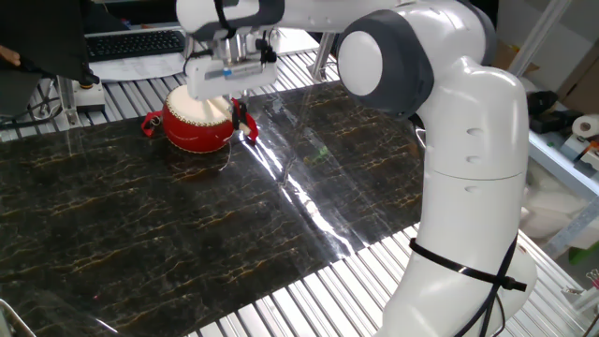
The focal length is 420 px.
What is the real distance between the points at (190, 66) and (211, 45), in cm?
6.1
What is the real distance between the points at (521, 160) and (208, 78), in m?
0.617
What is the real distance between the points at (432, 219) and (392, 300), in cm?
11.2
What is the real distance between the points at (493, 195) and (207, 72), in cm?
60.7
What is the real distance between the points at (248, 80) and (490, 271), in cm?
62.5
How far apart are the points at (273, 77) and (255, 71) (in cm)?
4.9
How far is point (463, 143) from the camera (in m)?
0.443
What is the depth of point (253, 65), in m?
0.912
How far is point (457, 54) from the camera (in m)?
0.467
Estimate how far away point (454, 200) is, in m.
0.468
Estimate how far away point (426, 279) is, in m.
0.498
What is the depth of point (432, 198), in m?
0.493
